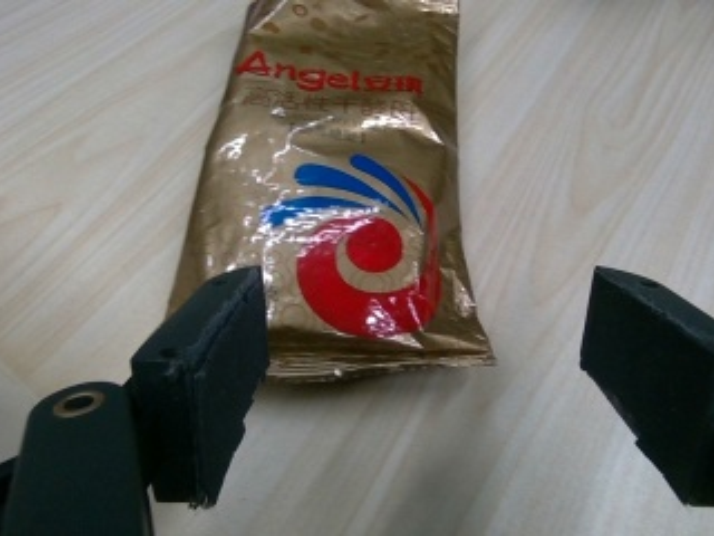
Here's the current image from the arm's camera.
Pixel (371, 365) — depth? Measure in cm. No need to be exact. Reply in plain English. Along the camera's viewing axis, pixel (371, 365) is 13 cm out.
Tell me which of the red-and-blue swirl logo at (344, 190) and pixel (690, 56) is more distant from the lens. Reply in plain English. Of the red-and-blue swirl logo at (344, 190) and pixel (690, 56), the one with the larger depth is pixel (690, 56).
Depth estimate for pixel (641, 336), please. Measure in cm. No need to be exact. Reply in plain English. The camera is separated from pixel (641, 336) by 8 cm.
Which object has the greater depth, pixel (195, 322) or pixel (25, 286)? Reply in plain English. Comparing how far pixel (195, 322) and pixel (25, 286) are from the camera, the farther is pixel (25, 286).
So how far away from us is pixel (288, 77) in this picture? Measure in cm. No need to be exact. Reply in plain English. In camera coordinates, pixel (288, 77) has a depth of 17 cm.
Camera distance of pixel (251, 300)? Measure in cm. No need to be exact. Reply in plain English. Pixel (251, 300) sits 9 cm from the camera.
